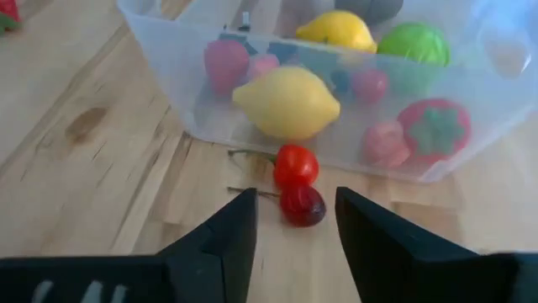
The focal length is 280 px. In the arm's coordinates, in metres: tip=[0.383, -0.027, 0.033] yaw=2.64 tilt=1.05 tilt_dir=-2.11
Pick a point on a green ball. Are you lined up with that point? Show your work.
Green ball: at (414, 44)
Spot straight below the gripper: (288, 238)
Error right in the image ≈ 0.087 m
Error up in the image ≈ 0.123 m
Image right, in the arm's axes = (cos(yaw), sin(yaw)) = (cos(2.64), sin(2.64)) = (-0.877, 0.481)
Image up, in the arm's axes = (-sin(yaw), cos(yaw)) = (-0.481, -0.877)
Move = error right × image right + error up × image up = 0.087 × (-0.877, 0.481) + 0.123 × (-0.481, -0.877) = (-0.135, -0.066) m
New position = tip + move = (0.383, -0.027) + (-0.135, -0.066) = (0.248, -0.093) m
Length of the move = √((-0.135)² + (-0.066)²) = 0.150 m
Lined up (within 0.02 m)? 0.150 ≥ 0.02, so no
